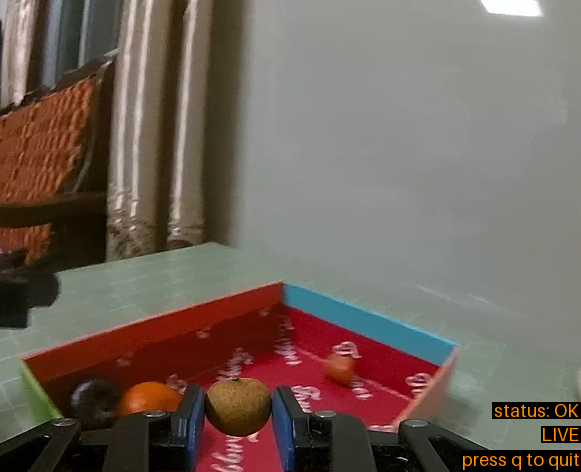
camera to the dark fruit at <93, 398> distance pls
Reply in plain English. The dark fruit at <93, 398> appears at a camera distance of 0.204 m.
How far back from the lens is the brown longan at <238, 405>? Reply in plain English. The distance from the camera to the brown longan at <238, 405> is 0.118 m.
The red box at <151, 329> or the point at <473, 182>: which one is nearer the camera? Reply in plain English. From the camera's viewpoint, the closer of the red box at <151, 329> and the point at <473, 182> is the red box at <151, 329>.
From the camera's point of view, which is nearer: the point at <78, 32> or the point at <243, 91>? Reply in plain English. In the depth comparison of the point at <78, 32> and the point at <243, 91>, the closer one is the point at <243, 91>.
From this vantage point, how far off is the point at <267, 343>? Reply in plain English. The depth of the point at <267, 343> is 0.352 m.
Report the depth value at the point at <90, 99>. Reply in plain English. From the lens, the point at <90, 99> is about 0.807 m away.
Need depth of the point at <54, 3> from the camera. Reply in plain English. The range from the camera to the point at <54, 3> is 1.604 m.
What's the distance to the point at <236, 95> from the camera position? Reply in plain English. The estimated depth of the point at <236, 95> from the camera is 0.732 m.
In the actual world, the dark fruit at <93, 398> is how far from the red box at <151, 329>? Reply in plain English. The actual distance between the dark fruit at <93, 398> and the red box at <151, 329> is close to 0.066 m.
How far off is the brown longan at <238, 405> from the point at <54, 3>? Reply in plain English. Going straight from the point at <54, 3> to the brown longan at <238, 405> covers 2.243 m.
